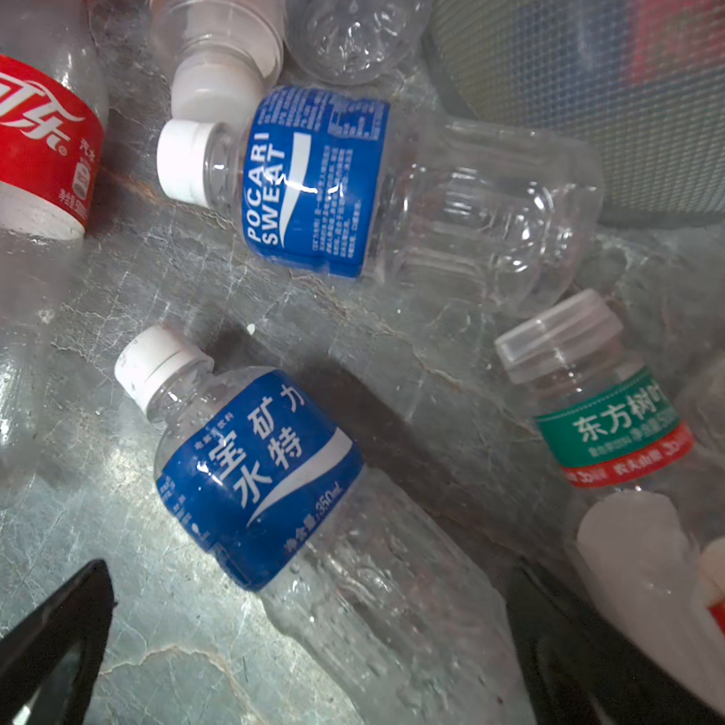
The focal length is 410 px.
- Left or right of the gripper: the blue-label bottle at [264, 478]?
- Left.
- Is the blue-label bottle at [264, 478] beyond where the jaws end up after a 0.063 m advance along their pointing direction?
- No.
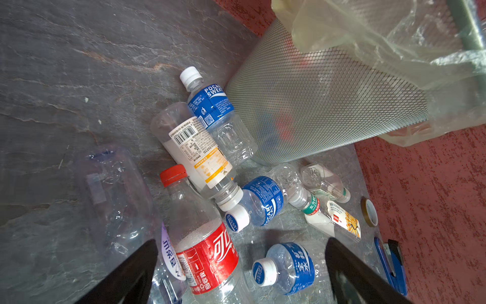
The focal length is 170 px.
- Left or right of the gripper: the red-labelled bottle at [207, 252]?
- Left.
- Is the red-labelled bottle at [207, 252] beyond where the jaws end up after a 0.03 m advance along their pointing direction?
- Yes.
